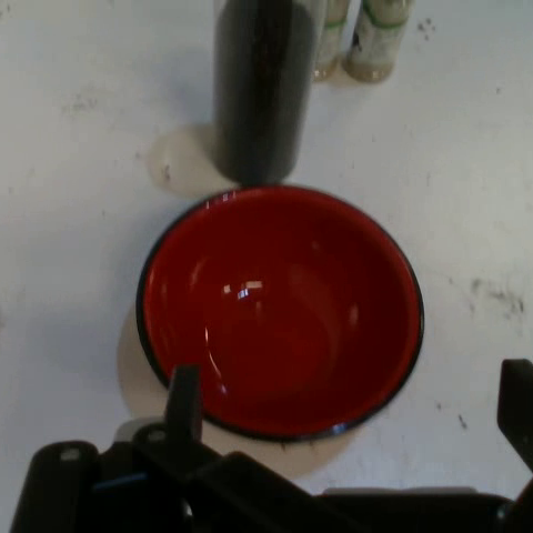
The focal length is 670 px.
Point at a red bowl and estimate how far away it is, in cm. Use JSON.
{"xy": [277, 289], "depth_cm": 42.5}
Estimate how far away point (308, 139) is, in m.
0.501
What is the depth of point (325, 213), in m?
0.404
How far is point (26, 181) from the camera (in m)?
0.477
